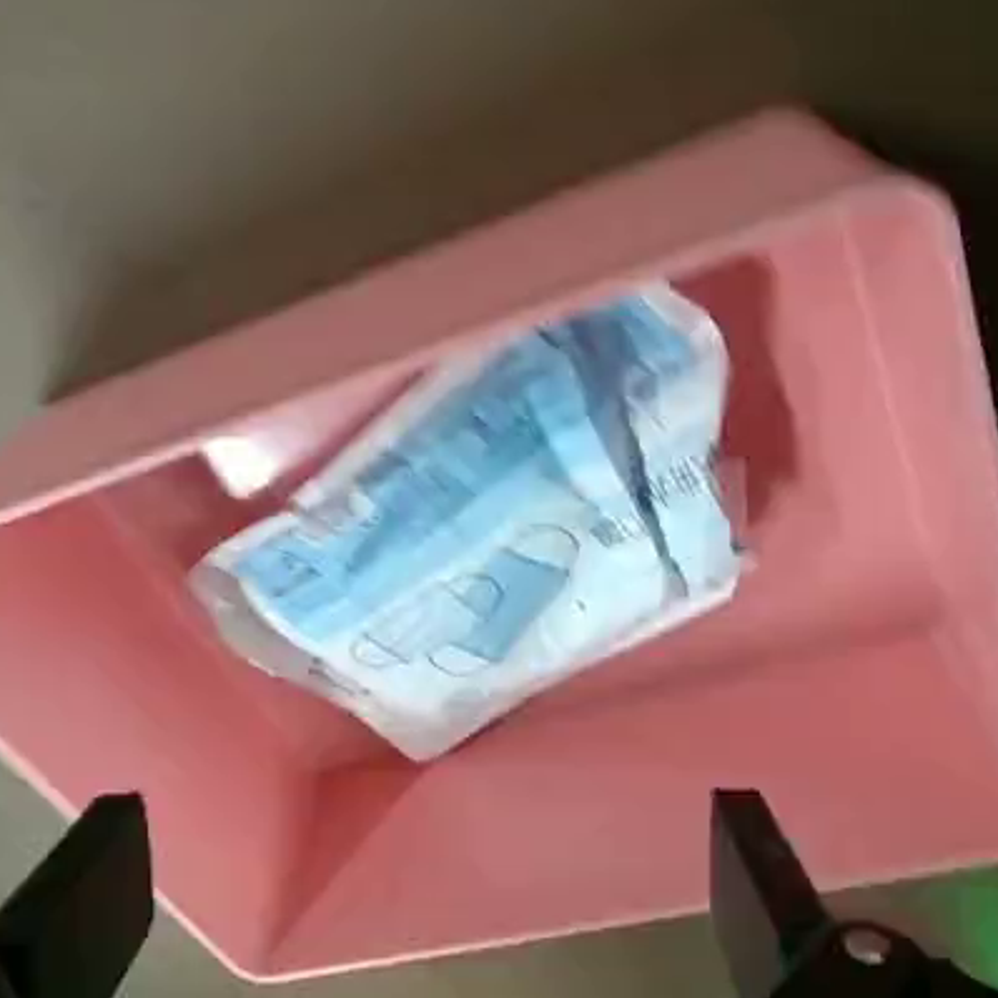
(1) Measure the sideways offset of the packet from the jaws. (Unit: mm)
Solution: right 7
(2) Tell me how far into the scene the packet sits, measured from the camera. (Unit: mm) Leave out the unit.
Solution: 350
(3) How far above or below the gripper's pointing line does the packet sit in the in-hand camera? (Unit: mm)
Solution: up 11
